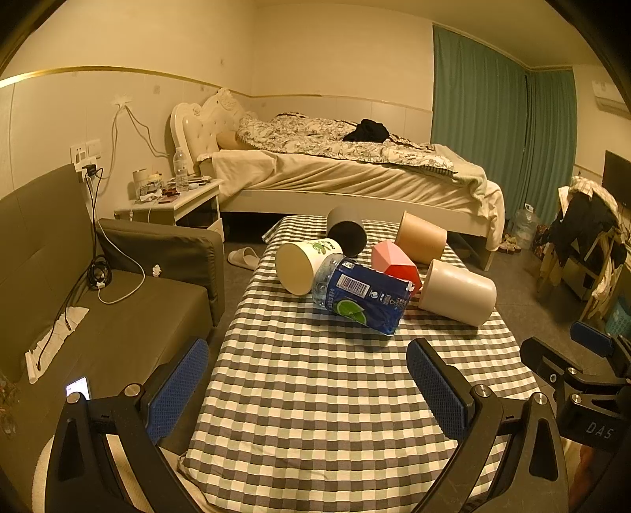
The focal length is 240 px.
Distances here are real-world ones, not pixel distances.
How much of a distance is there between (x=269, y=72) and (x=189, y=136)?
1710mm

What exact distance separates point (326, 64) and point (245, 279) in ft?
8.25

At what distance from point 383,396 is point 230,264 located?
125.7 cm

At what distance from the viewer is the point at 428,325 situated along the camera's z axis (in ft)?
0.93

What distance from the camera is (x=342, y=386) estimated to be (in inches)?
8.44

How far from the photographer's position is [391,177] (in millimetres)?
1201

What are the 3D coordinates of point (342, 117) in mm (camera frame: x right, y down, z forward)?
(400, -1688, 2278)

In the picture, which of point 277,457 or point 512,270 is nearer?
point 277,457

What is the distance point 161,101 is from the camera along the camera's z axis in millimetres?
942

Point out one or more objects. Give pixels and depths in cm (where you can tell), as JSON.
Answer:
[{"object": "blue clear cup", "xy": [363, 294]}, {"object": "tan cup", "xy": [422, 237], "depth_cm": 37.6}, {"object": "pale grey cup", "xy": [458, 292], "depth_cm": 25.9}, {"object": "checkered table", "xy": [316, 395], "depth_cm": 20.5}, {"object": "grey sofa", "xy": [99, 316], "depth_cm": 50.4}, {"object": "dark grey cup", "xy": [347, 233], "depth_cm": 40.0}]

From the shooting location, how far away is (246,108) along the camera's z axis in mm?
2130

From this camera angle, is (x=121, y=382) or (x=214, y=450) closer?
(x=214, y=450)

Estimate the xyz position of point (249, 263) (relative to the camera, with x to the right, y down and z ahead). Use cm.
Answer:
(-31.3, -3.7, 131.4)

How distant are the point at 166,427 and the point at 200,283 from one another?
69.5cm

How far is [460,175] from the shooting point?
3.572ft

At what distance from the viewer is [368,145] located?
1.29 meters

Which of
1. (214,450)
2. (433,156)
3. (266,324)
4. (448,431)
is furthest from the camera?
(433,156)

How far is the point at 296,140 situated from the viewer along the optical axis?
1397 millimetres
